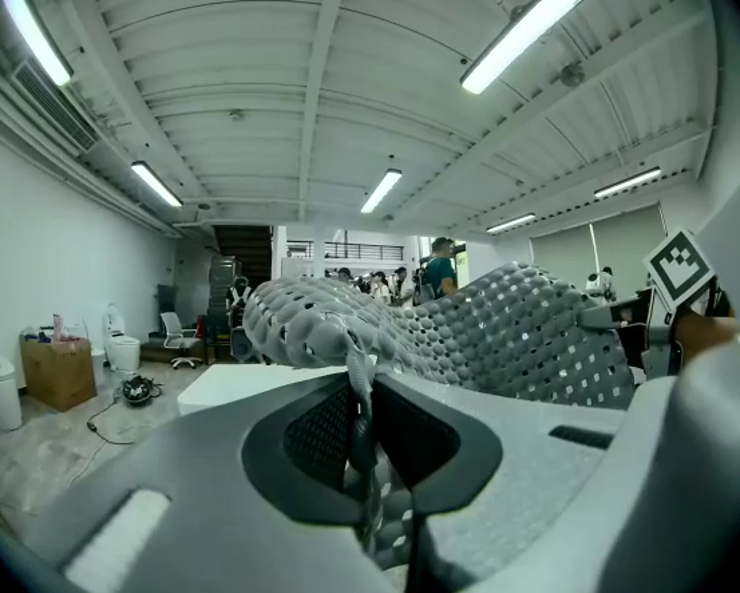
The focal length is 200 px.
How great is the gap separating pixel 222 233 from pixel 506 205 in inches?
243.04

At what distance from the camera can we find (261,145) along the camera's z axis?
5.857ft

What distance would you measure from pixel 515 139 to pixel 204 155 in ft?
12.612

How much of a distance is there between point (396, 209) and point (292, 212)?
6.953 feet

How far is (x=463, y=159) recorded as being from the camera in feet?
6.864

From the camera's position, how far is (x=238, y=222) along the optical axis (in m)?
3.390

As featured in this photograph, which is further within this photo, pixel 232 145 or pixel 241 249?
pixel 241 249

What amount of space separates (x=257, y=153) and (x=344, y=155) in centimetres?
108.8

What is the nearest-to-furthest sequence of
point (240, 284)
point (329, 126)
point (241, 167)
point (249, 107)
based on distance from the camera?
point (249, 107), point (329, 126), point (241, 167), point (240, 284)

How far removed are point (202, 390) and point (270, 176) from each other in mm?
2758

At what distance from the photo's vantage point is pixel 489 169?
92.58 inches

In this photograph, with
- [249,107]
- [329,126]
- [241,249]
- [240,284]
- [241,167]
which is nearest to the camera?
[249,107]

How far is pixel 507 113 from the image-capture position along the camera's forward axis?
1314 millimetres

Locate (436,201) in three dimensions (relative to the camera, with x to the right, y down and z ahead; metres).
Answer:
(1.279, -1.790, 3.476)

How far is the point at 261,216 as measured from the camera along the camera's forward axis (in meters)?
3.504

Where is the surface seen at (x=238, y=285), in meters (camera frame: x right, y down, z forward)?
(-1.977, -0.133, 2.734)

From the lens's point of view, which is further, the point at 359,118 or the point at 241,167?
the point at 241,167

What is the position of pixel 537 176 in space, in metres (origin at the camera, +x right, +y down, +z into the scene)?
(2.680, -1.853, 2.331)

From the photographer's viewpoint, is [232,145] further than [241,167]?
No

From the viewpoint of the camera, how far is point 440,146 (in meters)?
1.978

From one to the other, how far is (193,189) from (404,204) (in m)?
3.618

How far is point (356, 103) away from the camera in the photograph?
137.5 cm

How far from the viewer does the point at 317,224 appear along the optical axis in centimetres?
391.9
